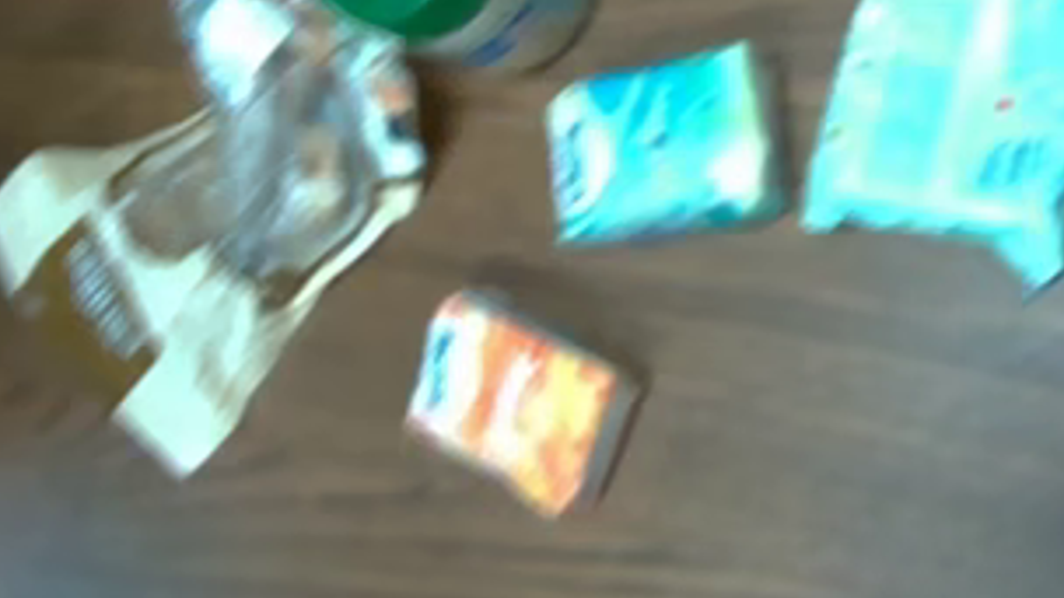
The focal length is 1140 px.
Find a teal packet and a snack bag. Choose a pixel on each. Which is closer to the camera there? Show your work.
Teal packet: at (967, 92), depth ≈ 32.3 cm
Snack bag: at (523, 403), depth ≈ 38.5 cm
Comparison: 32.3 < 38.5
Closer: teal packet
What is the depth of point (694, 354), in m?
0.39
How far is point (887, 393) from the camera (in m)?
0.35
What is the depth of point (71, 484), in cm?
54.5
